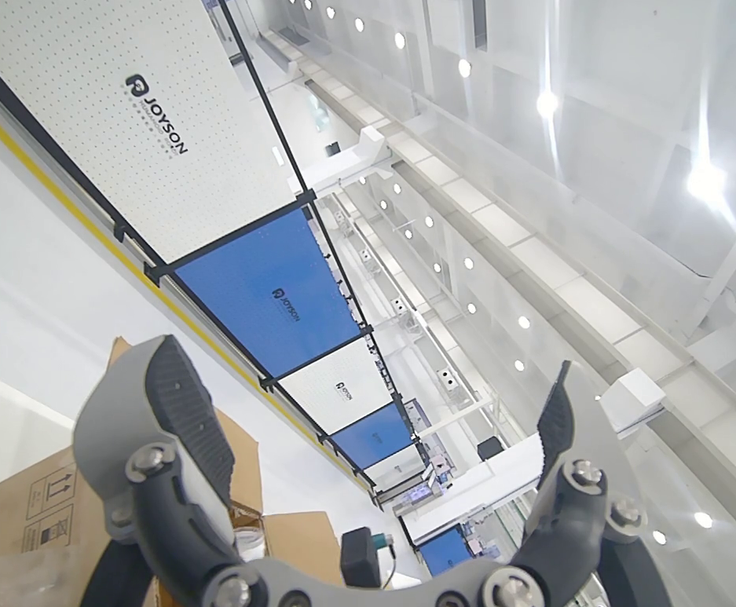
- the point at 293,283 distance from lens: 2.86 meters
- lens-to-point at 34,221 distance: 1.61 meters
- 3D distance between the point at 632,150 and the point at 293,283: 4.71 meters
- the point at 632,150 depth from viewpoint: 4.78 meters
